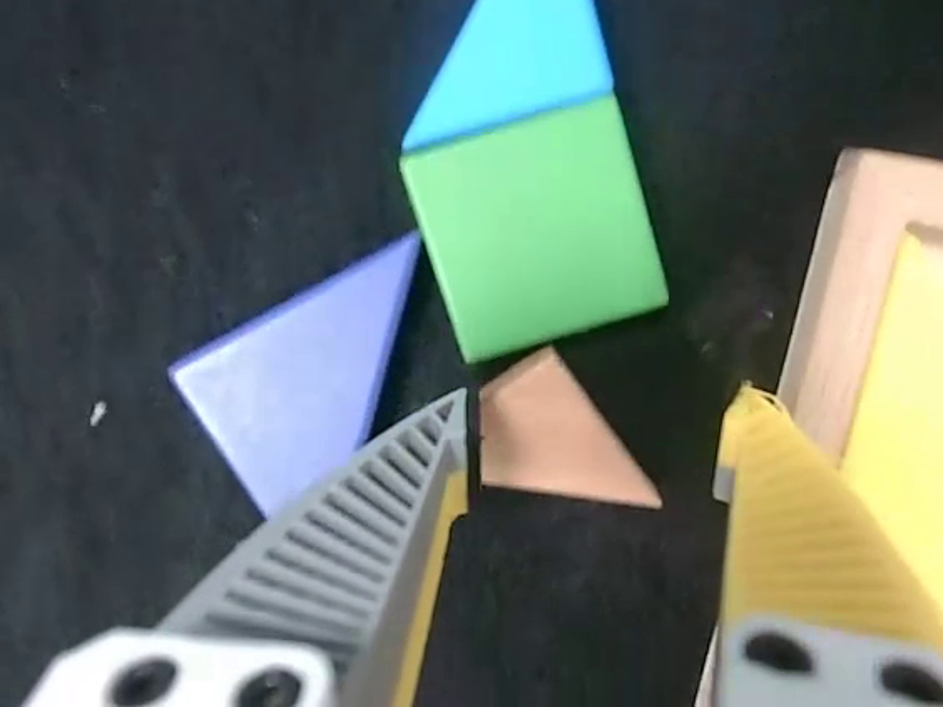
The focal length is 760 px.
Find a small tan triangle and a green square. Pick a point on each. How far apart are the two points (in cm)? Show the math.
Small tan triangle: at (554, 445), depth ≈ 12.4 cm
Green square: at (537, 228), depth ≈ 11.6 cm
Gap in the image plane ≈ 3.5 cm
Depth gap = 12.4 - 11.6 = 0.8 cm
Straight-line distance = √(gap in the image plane² + depth gap²) = √(3.5² + 0.8²) = 3.6 cm
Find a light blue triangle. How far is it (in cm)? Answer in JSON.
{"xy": [519, 30], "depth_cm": 11.0}
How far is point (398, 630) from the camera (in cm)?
8.9
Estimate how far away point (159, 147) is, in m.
0.120
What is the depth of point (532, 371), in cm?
12.0
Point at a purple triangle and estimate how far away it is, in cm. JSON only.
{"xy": [303, 376], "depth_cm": 12.1}
